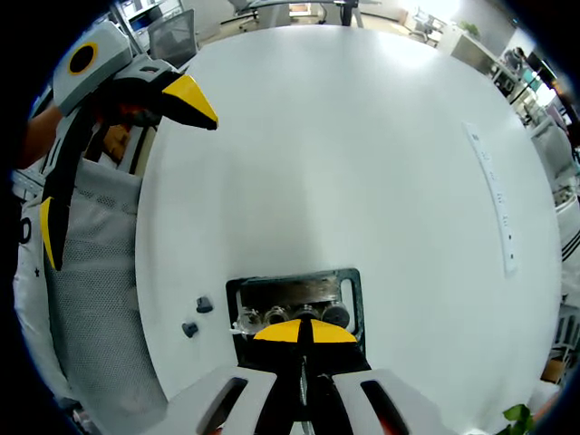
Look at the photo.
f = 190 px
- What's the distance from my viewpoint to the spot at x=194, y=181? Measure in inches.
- About 8.4 inches.
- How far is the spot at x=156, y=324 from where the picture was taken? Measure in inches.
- It's 7.1 inches away.
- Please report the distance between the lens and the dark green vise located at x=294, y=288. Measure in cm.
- Around 14.4 centimeters.
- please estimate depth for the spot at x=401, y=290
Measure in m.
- Maybe 0.181 meters.
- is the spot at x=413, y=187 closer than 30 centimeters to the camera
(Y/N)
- Y
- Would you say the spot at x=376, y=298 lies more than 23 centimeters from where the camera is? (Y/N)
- N
